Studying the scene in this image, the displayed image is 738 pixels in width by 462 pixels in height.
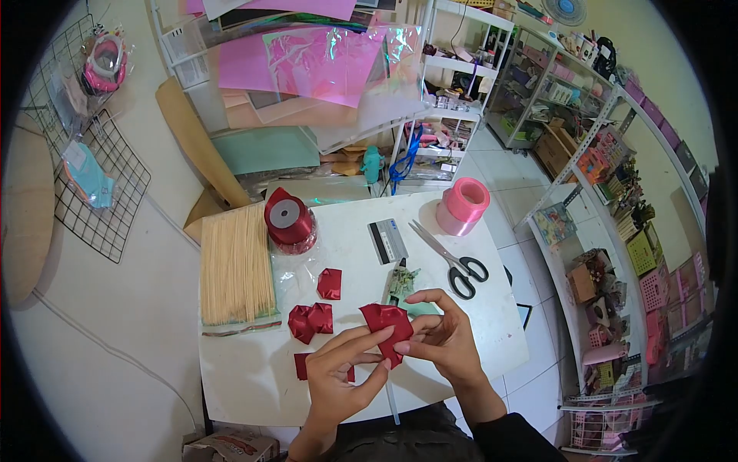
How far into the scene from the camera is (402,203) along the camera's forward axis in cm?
47.2

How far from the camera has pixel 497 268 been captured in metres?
0.397

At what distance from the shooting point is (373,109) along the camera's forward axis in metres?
0.866

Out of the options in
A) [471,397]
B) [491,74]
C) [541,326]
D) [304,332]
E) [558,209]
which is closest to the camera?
[471,397]

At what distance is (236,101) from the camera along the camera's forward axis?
2.425 feet

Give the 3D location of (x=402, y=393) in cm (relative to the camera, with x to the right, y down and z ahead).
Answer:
(5.9, 25.5, 29.2)

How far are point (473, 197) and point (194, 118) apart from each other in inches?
41.60

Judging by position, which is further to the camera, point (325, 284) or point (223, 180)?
point (223, 180)

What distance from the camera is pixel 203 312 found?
320mm

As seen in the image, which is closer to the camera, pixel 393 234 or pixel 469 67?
pixel 393 234

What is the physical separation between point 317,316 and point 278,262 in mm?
121

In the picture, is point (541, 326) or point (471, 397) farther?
point (541, 326)

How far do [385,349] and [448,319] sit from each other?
0.074 m

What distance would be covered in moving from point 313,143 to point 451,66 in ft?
2.257

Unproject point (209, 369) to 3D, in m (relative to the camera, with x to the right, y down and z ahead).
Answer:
(-0.263, 0.243, 0.283)

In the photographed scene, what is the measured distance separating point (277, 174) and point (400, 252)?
1096mm

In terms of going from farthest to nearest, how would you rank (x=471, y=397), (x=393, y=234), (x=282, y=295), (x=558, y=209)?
(x=558, y=209) → (x=393, y=234) → (x=282, y=295) → (x=471, y=397)

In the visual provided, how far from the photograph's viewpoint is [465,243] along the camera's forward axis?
0.425 metres

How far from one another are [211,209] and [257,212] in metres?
0.796

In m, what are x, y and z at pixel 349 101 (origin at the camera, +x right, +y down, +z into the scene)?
(-0.054, -0.466, 0.801)

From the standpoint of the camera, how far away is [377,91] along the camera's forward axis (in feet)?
2.506

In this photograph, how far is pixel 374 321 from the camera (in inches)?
7.48

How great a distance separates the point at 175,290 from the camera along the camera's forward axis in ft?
2.781
